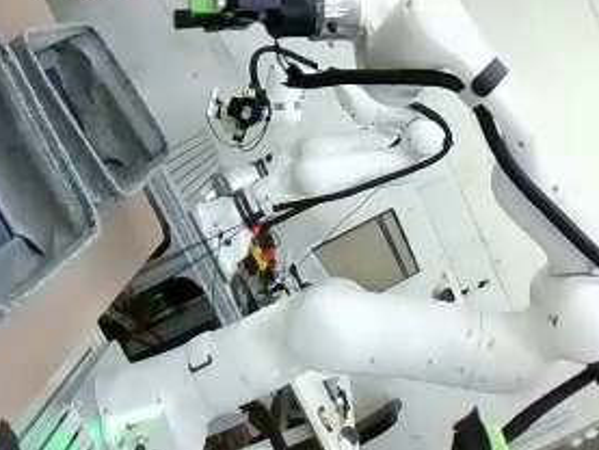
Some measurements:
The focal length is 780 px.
### Figure out whether pixel (x=429, y=435) or pixel (x=362, y=308) is nearer the camera.
(A) pixel (x=429, y=435)
(B) pixel (x=362, y=308)
B

### Measure the straight-line distance from pixel (x=351, y=267) to pixel (x=74, y=446).
(A) 6395 millimetres
(B) 2210 millimetres
(C) 3760 millimetres
(D) 10878 millimetres
B

### Tell me the distance between the camera and pixel (x=74, y=446).
(A) 924 millimetres
(B) 478 millimetres
A

### Tell which is farther away: pixel (x=351, y=267) or pixel (x=271, y=358).
(A) pixel (x=271, y=358)
(B) pixel (x=351, y=267)
B

